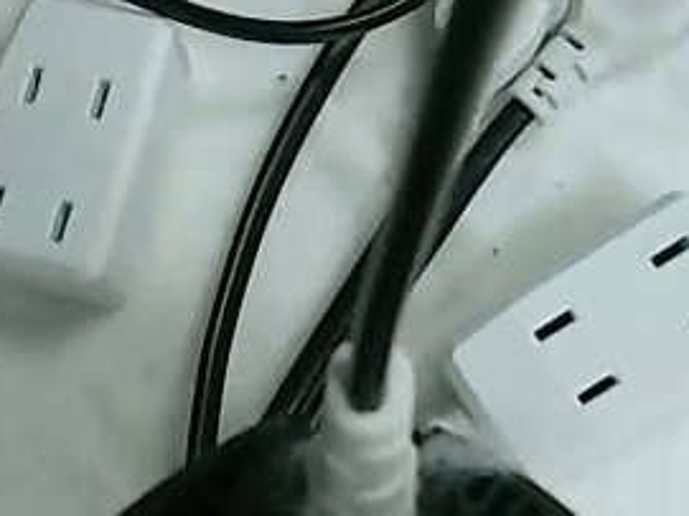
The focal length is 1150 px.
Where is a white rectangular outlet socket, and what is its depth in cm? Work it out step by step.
Pixel: (649, 324)
Opposite edges: (557, 276), (657, 420)
Size in the image = √((657 - 557)² + (420 - 276)²) = 175 px
Physical size ≈ 2.7 cm
Distance from the camera = focal length · physical size / size in the image = 1150 · 2.7 / 175 = 17.7 cm
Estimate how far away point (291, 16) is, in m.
0.216
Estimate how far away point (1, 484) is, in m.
0.197
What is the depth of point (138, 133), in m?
0.191
